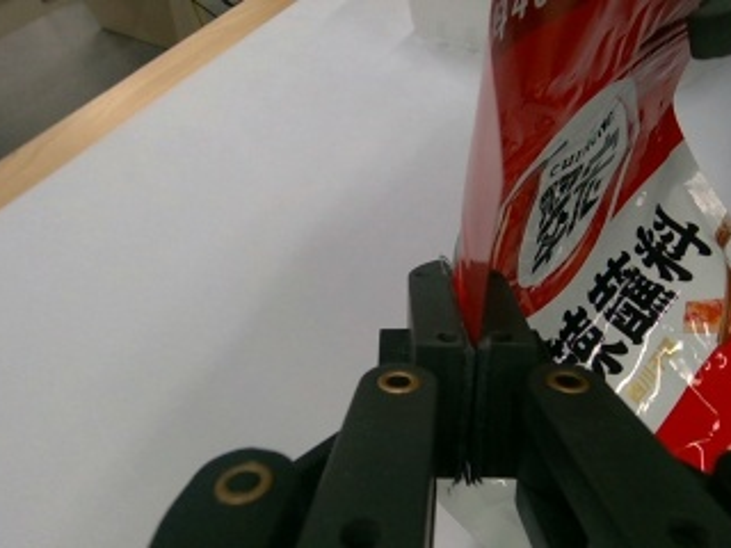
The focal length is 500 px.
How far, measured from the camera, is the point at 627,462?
0.178 feet

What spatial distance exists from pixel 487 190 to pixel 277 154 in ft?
0.90

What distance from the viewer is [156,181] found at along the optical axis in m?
0.33

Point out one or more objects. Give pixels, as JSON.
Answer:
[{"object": "packet", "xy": [613, 250]}]

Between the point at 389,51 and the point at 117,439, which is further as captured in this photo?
the point at 389,51

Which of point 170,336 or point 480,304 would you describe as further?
point 170,336

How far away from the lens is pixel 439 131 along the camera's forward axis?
1.071 feet

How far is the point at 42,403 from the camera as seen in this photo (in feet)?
0.81

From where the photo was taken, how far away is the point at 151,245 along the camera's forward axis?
29.8 cm

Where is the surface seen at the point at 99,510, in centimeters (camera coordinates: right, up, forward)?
(-10.9, -9.8, 21.1)

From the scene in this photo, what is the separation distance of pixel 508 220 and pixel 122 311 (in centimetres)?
23.8

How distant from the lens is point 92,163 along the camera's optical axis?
13.91 inches

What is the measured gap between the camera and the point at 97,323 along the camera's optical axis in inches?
10.60

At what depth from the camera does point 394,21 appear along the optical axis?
0.42m

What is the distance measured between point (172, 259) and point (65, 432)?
0.334 feet

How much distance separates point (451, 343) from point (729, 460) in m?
0.04

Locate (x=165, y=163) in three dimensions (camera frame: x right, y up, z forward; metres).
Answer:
(-0.134, 0.075, 0.343)

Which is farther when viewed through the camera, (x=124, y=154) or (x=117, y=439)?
(x=124, y=154)
